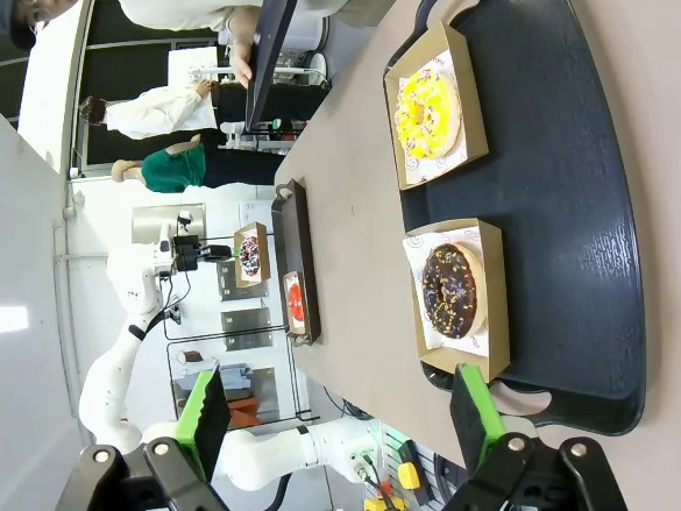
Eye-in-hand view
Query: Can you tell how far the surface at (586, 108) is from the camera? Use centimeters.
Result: 25.8
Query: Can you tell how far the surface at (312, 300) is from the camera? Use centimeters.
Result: 92.7
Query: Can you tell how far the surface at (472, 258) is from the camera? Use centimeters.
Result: 36.4
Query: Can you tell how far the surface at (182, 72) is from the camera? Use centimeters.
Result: 371.3
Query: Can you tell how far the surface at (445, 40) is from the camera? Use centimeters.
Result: 35.9
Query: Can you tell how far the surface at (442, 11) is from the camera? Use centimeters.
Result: 39.8
